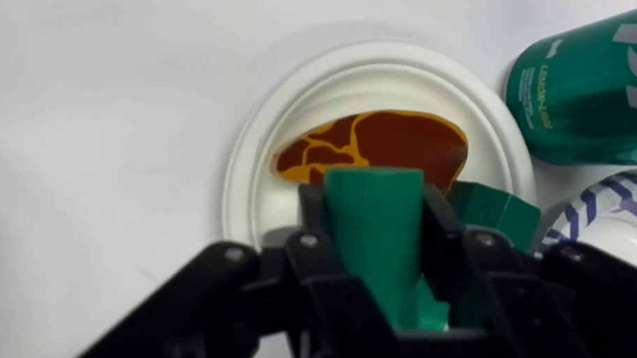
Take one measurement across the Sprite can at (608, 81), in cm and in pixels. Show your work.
Real span ≈ 6.2 cm
Endpoints: (608, 18), (609, 164)
Span in pixels = √((609 − 608)² + (164 − 18)²) = 146 px
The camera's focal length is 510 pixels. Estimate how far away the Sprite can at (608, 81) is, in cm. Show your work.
Distance = focal length × real span / span in pixels = 510 × 6.2 / 146 = 21.7 cm
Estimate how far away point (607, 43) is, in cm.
20.4
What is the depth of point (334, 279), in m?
0.103
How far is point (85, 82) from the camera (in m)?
0.213
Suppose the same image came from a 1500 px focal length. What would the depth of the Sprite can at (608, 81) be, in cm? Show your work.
Distance = focal length × real span / span in pixels = 1500 × 6.2 / 146 = 63.7 cm
